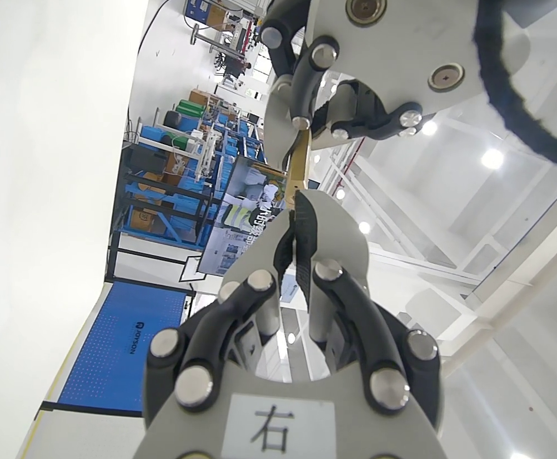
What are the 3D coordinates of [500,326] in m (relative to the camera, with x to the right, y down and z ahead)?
(2.369, 1.043, 2.707)

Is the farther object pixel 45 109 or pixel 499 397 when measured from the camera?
pixel 499 397

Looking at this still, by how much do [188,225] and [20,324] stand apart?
301.9cm

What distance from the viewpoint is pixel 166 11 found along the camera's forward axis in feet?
7.917

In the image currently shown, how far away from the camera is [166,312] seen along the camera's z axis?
157.82 inches

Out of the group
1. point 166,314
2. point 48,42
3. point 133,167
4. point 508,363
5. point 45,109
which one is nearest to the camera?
point 48,42

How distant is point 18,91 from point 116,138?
0.821ft

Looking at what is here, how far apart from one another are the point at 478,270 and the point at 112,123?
12.934 ft

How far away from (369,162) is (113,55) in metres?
5.074

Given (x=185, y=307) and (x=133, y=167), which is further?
(x=185, y=307)

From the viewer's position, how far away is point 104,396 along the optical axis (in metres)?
2.948

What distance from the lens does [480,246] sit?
3.076 meters

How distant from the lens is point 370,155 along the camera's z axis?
192.31 inches

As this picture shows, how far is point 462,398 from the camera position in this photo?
3025 mm

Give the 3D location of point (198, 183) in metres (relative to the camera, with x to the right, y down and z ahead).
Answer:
(-0.915, -0.553, 3.126)

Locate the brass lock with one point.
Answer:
[301, 159]

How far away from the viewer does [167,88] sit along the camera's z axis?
3.584m

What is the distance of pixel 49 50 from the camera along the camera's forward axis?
0.624ft
